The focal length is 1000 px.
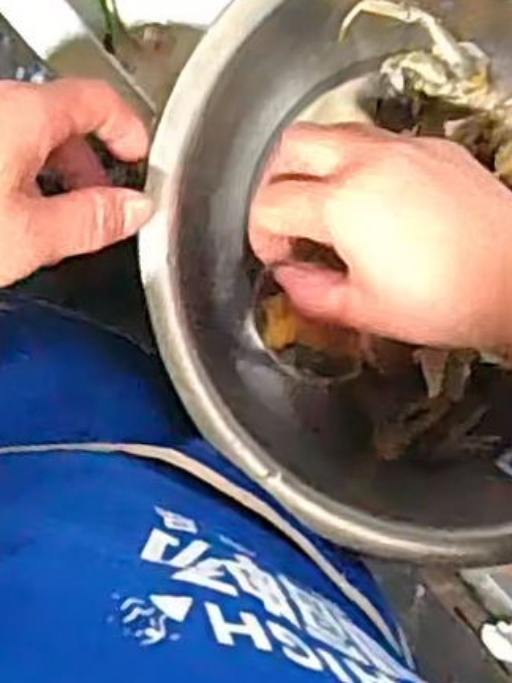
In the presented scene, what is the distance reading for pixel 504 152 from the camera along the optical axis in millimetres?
477

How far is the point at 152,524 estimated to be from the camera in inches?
11.89

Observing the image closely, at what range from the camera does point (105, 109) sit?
35.9 centimetres

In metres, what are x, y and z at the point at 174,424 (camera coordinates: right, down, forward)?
(-0.033, 0.033, 0.413)

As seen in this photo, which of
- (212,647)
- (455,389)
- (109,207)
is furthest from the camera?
(455,389)

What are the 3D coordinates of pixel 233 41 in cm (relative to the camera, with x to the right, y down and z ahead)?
(-0.9, -12.1, 39.5)

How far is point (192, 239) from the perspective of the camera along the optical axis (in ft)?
1.439

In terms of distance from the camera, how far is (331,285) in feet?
1.323

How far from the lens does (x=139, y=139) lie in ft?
1.281

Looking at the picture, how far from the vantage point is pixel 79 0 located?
1.616ft

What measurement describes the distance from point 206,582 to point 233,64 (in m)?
0.223

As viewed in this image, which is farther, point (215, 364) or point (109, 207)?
point (215, 364)

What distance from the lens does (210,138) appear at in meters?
0.425

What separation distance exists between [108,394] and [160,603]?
17.9cm

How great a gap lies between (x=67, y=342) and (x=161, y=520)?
0.145 metres

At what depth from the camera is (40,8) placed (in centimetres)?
49.3

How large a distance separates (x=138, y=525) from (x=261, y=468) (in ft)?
0.417

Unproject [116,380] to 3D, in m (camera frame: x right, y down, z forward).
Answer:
(-0.059, 0.016, 0.423)

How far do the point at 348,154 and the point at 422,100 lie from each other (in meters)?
0.122

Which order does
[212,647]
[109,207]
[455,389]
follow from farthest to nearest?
[455,389] > [109,207] > [212,647]

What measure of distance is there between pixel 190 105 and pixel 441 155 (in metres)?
0.102

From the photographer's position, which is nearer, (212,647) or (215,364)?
(212,647)
